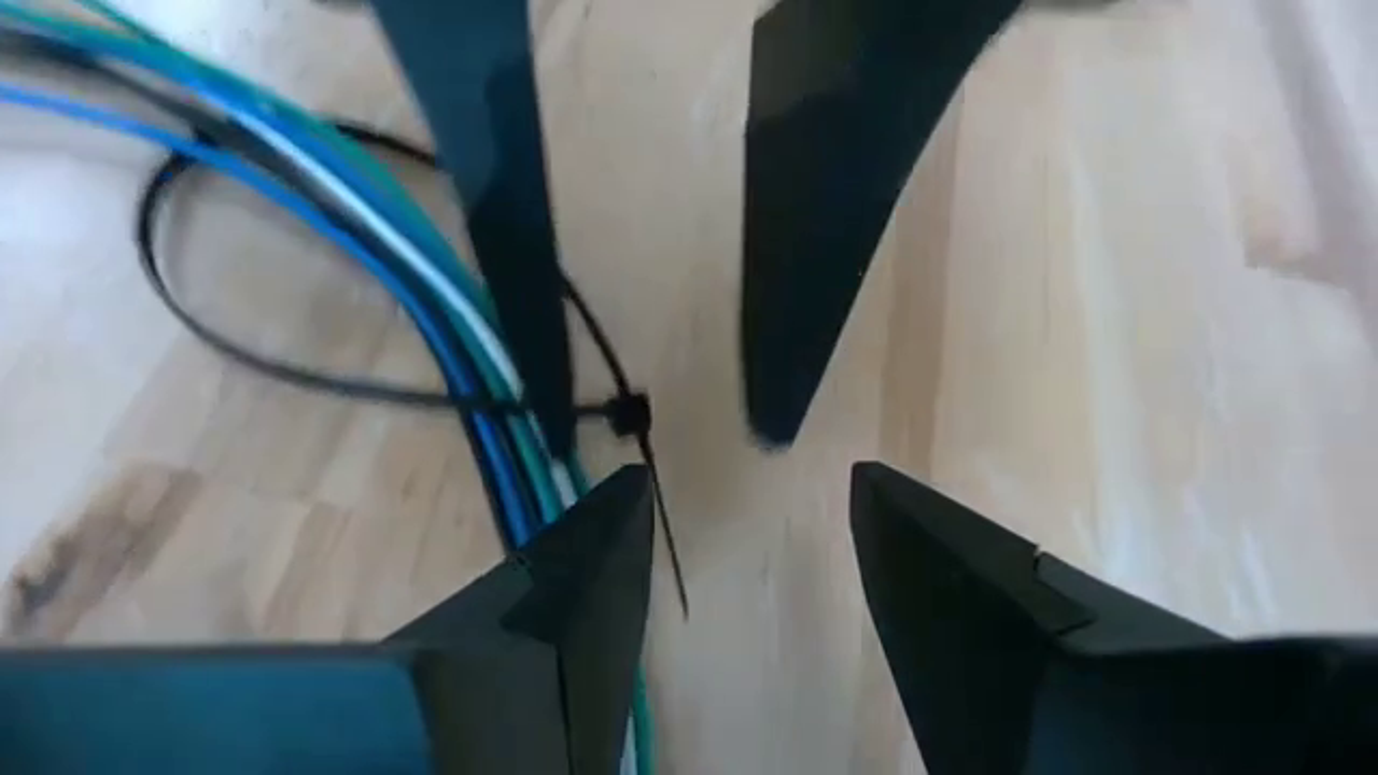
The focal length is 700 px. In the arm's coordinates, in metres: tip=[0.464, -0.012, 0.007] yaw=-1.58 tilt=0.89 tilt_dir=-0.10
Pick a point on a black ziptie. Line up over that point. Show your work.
Black ziptie: pixel (629, 414)
Spot straight below the gripper: (735, 534)
Error right in the picture ≈ -0.019 m
Error up in the picture ≈ 0.023 m
Picture right, in the arm's axes = (cos(yaw), sin(yaw)) = (cos(-1.58), sin(-1.58)) = (-0.009, -1.000)
Picture up, in the arm's axes = (-sin(yaw), cos(yaw)) = (1.000, -0.009)
Move = error right × picture right + error up × picture up = -0.019 × (-0.009, -1.000) + 0.023 × (1.000, -0.009) = (0.023, 0.019) m
Target = tip + move = (0.464, -0.012) + (0.023, 0.019) = (0.487, 0.007) m
Length of the move = √(0.023² + 0.019²) = 0.030 m
Lined up before moving (within 0.02 m)? 0.030 ≥ 0.02, so no
